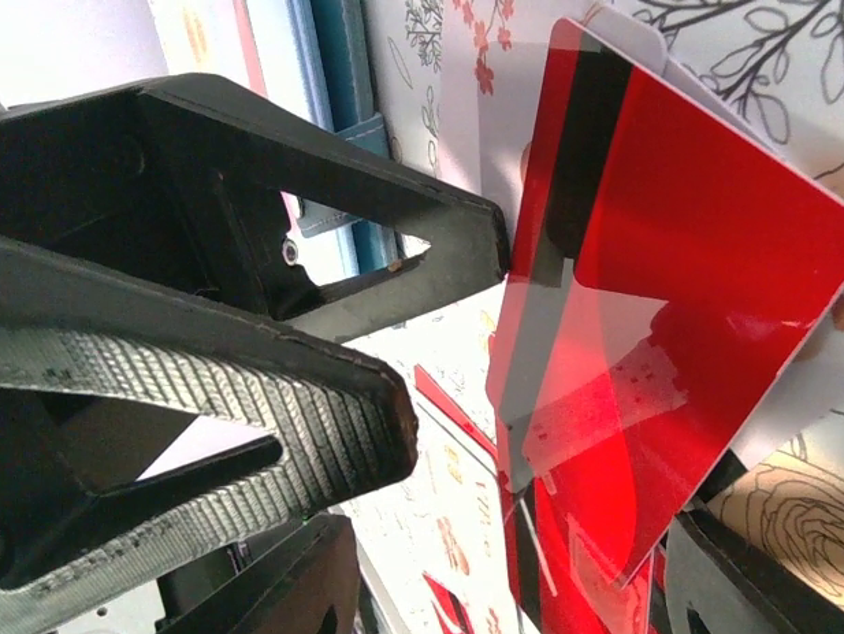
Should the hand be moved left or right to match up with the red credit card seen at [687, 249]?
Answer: right
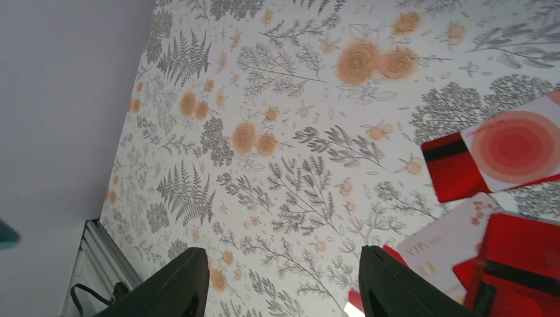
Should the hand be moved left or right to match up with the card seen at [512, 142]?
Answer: right
